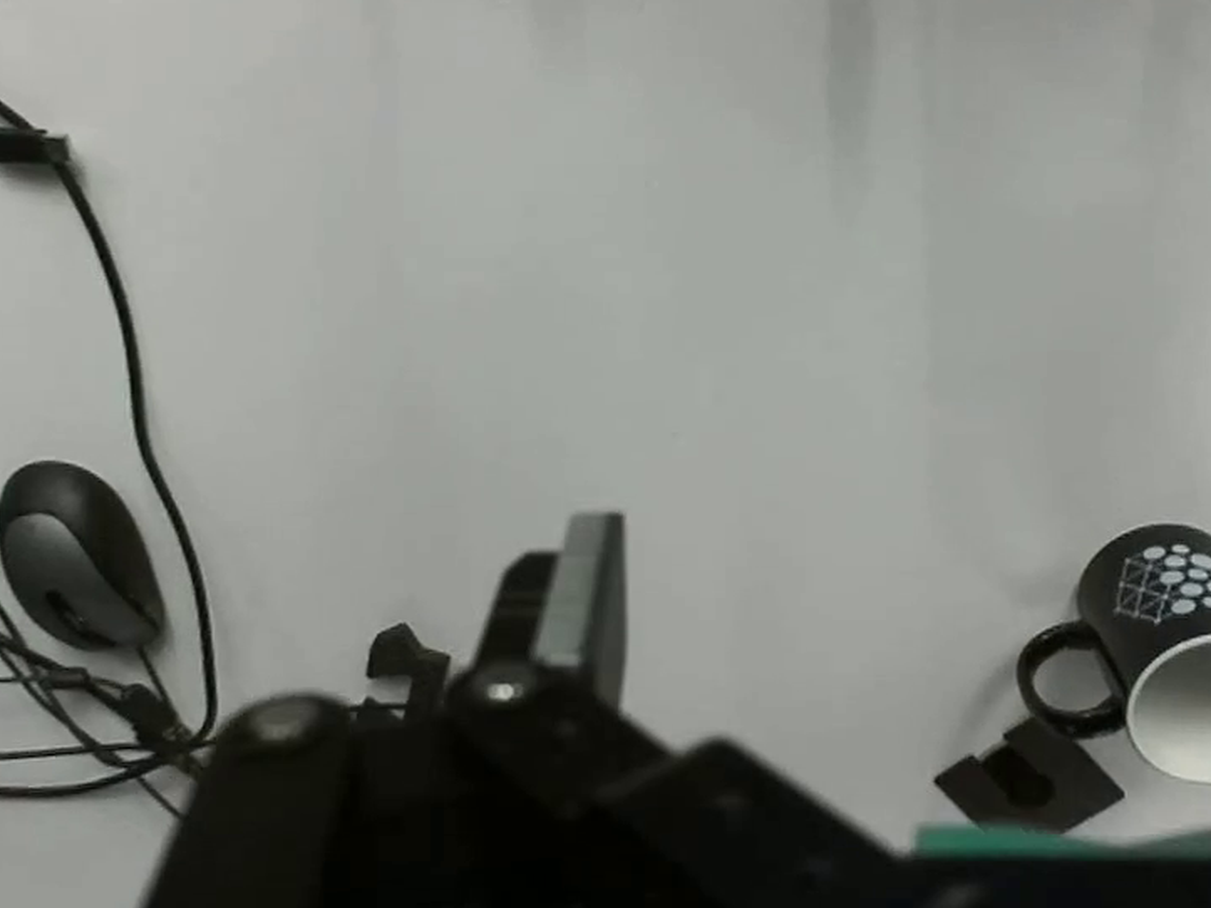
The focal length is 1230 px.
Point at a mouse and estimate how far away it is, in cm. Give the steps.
Position in the image: (74, 555)
Edge pixels: (36, 463), (109, 646)
Span in the image = sqrt((109 - 36)^2 + (646 - 463)^2) = 197 px
Physical span: about 10.6 cm
Depth = focal length * physical span / span in the image = 1230 * 10.6 / 197 = 66.2 cm
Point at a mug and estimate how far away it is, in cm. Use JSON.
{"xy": [1183, 634], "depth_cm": 56.0}
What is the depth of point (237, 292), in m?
0.618
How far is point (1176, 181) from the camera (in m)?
0.568
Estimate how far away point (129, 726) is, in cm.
72.7
